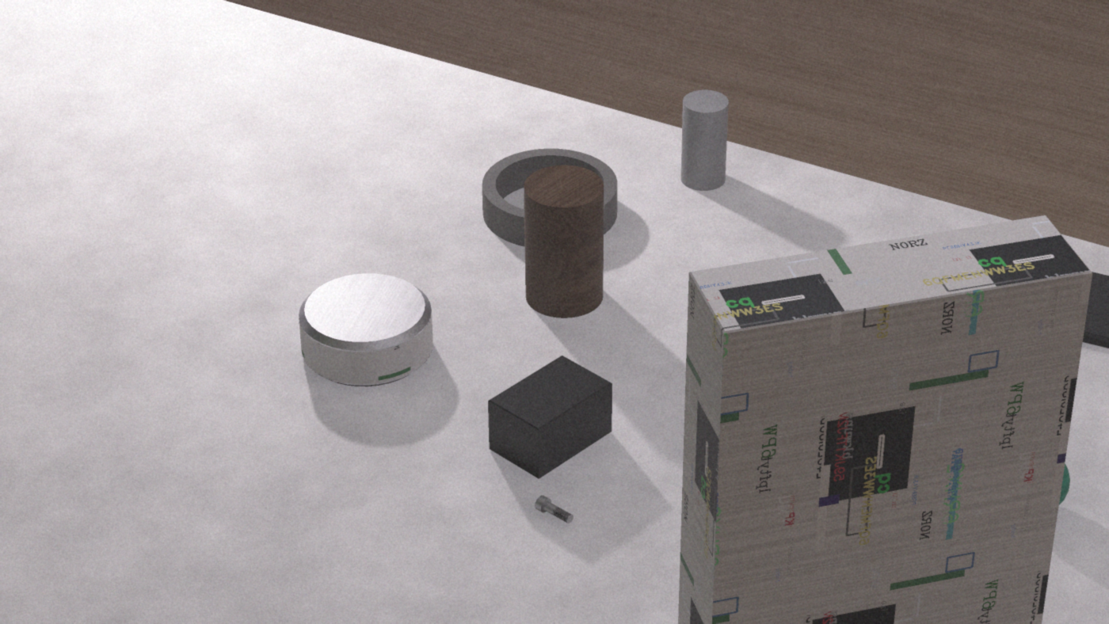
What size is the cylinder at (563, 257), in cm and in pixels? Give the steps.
Actual size ≈ 10.0 cm
Opposite edges: (563, 165), (563, 317)
Size in pixels = 317 - 165 = 152 px
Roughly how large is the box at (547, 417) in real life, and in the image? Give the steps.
Actual size ≈ 8.0 cm
Opposite edges: (495, 451), (605, 380)
Size in pixels = √((605 - 495)² + (451 - 380)²) = 131 px
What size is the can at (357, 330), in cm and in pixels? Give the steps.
Actual size ≈ 8.3 cm
Opposite edges: (300, 334), (431, 325)
Size in pixels = √((431 - 300)² + (334 - 325)²) = 131 px
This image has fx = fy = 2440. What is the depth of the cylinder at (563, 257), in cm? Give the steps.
Distance from the camera = focal length · actual size / size in pixels = 2440 · 10.0 / 152 = 160.5 cm
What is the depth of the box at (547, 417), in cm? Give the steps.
Distance from the camera = focal length · actual size / size in pixels = 2440 · 8.0 / 131 = 149.0 cm
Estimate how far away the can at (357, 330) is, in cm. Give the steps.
Distance from the camera = focal length · actual size / size in pixels = 2440 · 8.3 / 131 = 154.6 cm
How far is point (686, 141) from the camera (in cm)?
172.2
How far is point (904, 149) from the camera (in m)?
3.324
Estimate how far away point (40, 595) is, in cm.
138.6
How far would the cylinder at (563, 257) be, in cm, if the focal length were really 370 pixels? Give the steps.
Distance from the camera = focal length · actual size / size in pixels = 370 · 10.0 / 152 = 24.3 cm
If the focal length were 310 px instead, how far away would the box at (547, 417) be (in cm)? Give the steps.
Distance from the camera = focal length · actual size / size in pixels = 310 · 8.0 / 131 = 18.9 cm
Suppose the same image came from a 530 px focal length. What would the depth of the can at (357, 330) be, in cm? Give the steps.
Distance from the camera = focal length · actual size / size in pixels = 530 · 8.3 / 131 = 33.6 cm
